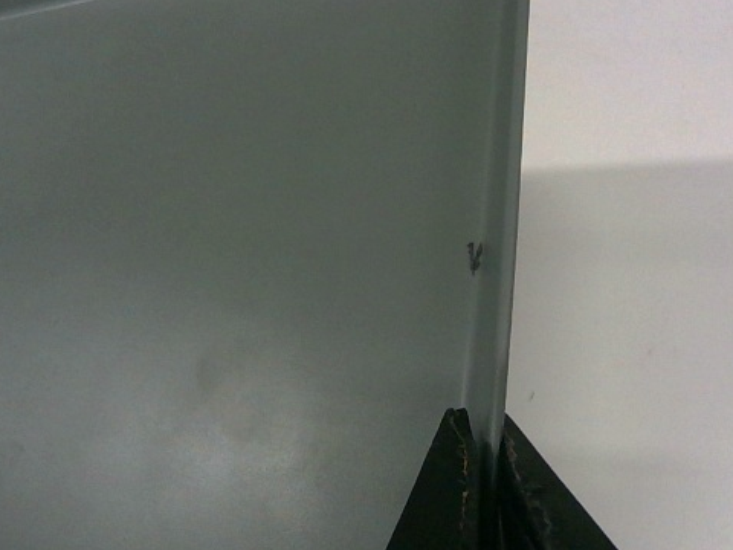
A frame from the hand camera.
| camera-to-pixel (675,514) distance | 20.4 cm |
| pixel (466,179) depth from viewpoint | 12.7 cm |
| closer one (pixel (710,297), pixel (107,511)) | pixel (107,511) |
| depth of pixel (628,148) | 29.3 cm |
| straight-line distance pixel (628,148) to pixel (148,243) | 23.7 cm |
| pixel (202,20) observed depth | 18.3 cm |
